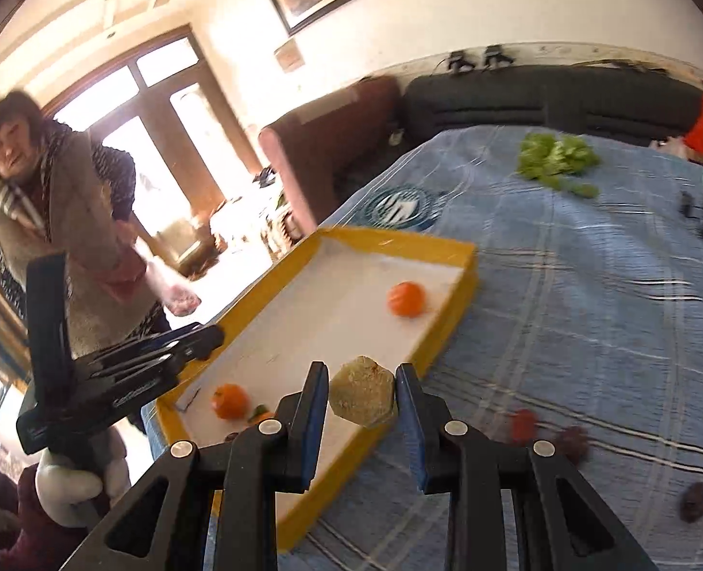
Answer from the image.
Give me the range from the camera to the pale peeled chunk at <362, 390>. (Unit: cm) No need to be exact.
12
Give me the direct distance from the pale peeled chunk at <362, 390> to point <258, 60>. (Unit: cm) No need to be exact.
306
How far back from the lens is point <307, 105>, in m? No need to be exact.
1.28
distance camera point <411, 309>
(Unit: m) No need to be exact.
0.27
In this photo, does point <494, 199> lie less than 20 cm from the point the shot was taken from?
no
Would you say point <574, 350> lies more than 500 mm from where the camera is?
no
